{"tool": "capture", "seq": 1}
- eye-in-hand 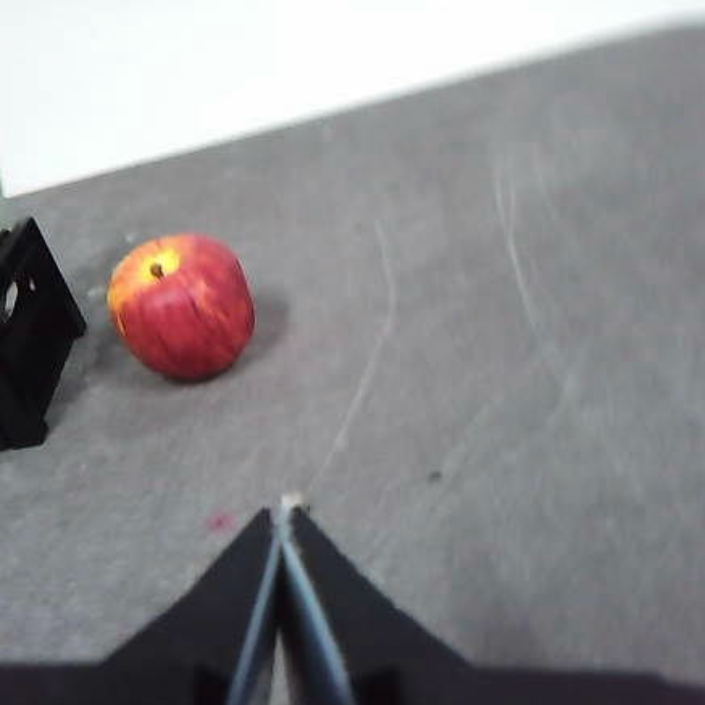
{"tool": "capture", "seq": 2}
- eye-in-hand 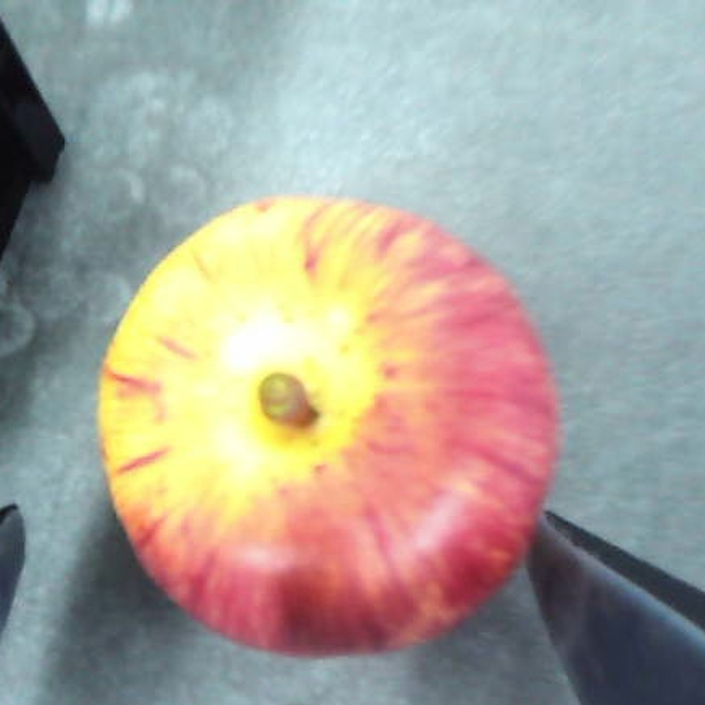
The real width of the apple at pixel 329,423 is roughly 6.5 cm.
